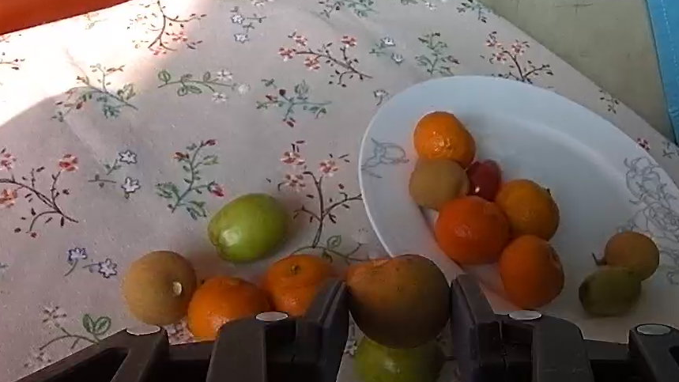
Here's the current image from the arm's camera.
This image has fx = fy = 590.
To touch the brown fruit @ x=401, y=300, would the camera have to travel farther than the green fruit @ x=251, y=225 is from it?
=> No
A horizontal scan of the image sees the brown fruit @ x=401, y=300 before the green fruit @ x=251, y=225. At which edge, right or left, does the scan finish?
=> Left
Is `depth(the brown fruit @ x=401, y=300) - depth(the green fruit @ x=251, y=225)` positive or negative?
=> Negative
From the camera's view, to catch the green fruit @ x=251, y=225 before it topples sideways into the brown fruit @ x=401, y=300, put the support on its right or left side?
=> Right
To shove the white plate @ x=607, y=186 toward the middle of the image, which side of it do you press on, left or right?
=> Right
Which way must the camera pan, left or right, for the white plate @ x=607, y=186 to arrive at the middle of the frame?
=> Right
